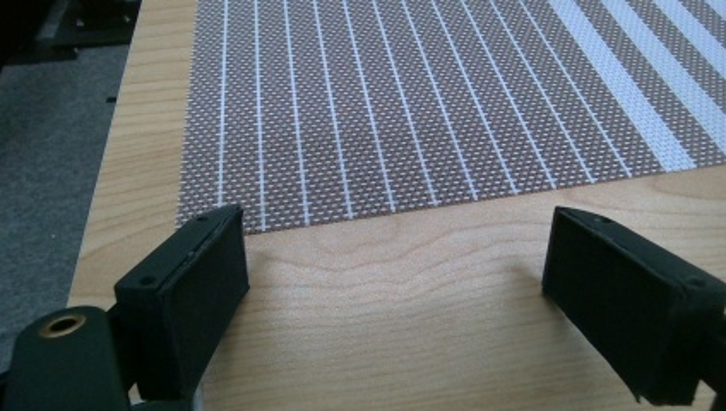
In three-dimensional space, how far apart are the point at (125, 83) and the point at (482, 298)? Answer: About 14.9 cm.
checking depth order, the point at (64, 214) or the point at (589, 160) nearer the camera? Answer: The point at (589, 160).
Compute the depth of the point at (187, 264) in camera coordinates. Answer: About 6.7 cm.
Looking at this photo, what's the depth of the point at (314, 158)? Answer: About 12.4 cm.
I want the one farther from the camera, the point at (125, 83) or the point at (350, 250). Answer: The point at (125, 83).
